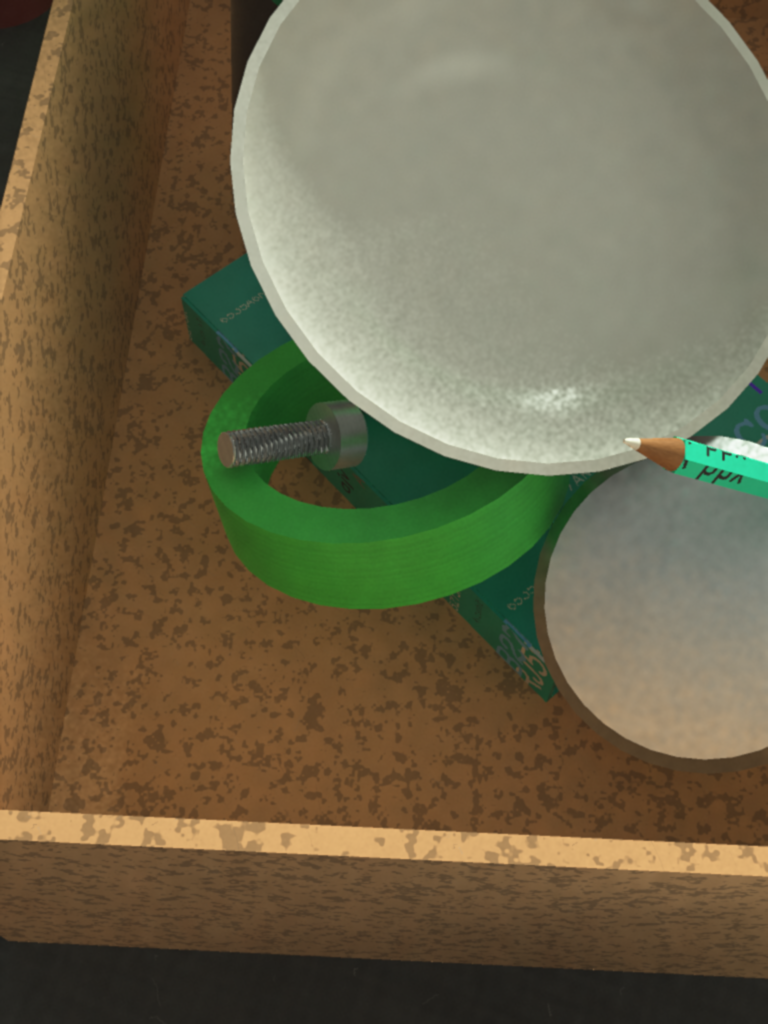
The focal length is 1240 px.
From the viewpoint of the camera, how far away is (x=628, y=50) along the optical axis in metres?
0.344

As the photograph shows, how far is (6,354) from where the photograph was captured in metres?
0.299

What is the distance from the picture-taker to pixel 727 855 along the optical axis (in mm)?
233

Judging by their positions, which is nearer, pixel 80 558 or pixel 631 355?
pixel 631 355

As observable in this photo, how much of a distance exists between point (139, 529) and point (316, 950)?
5.61 inches

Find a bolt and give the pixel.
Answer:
(315, 437)

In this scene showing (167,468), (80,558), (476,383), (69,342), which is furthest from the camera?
(167,468)

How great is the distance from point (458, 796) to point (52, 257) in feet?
0.616

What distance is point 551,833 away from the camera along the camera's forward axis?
35.2 cm

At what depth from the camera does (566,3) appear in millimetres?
340

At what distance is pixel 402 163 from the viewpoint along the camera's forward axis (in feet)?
1.104

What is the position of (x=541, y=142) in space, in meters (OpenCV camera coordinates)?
(0.044, -0.103, 0.346)

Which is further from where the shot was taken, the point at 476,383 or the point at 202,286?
the point at 202,286

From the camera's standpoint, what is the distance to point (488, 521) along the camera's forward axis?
1.018 ft

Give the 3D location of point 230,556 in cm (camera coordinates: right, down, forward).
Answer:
(-4.8, 1.4, 39.3)

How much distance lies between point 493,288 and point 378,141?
5.0 centimetres

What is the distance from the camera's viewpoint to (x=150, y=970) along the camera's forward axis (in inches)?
13.25

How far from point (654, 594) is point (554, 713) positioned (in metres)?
0.070
